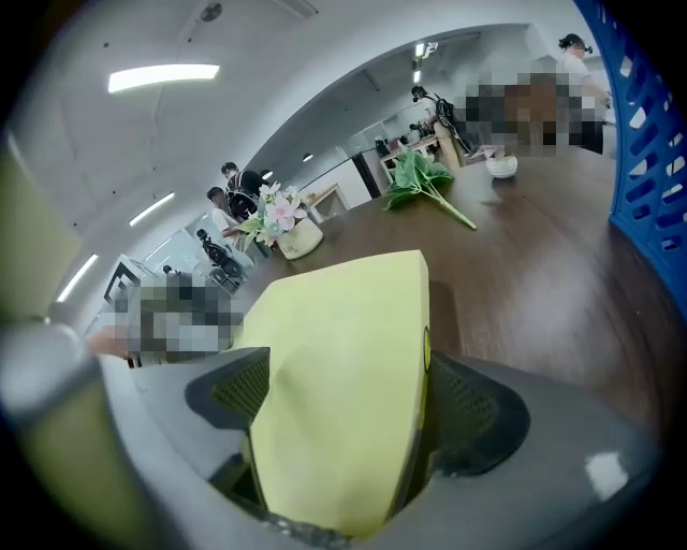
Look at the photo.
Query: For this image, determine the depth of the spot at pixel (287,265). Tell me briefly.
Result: 433 millimetres, roughly.
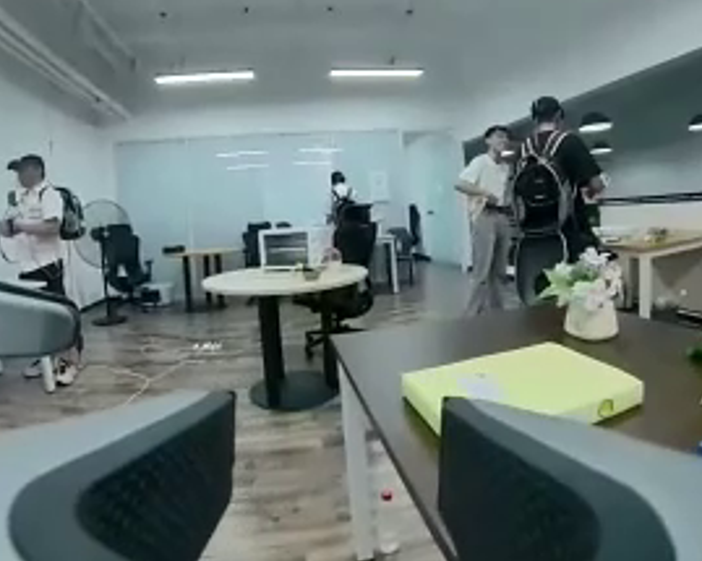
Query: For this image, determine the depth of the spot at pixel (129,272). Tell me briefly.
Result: 4530 millimetres, roughly.
